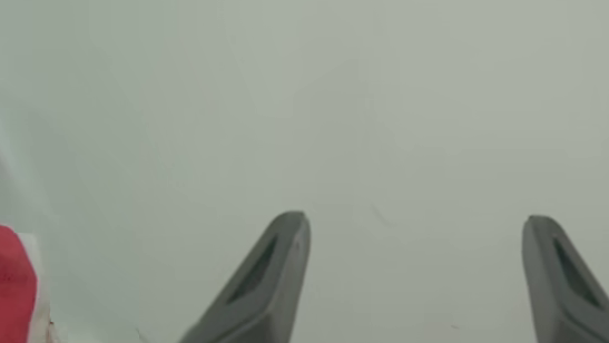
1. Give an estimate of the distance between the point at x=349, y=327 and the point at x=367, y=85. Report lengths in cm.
about 35.4 cm
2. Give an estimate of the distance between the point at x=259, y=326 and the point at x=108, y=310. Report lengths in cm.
about 99.0 cm
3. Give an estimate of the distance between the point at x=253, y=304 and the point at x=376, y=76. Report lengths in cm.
about 58.9 cm
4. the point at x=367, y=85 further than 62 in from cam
nope
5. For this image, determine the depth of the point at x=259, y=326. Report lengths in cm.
about 8.4 cm
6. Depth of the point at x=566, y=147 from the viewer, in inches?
about 22.4 in
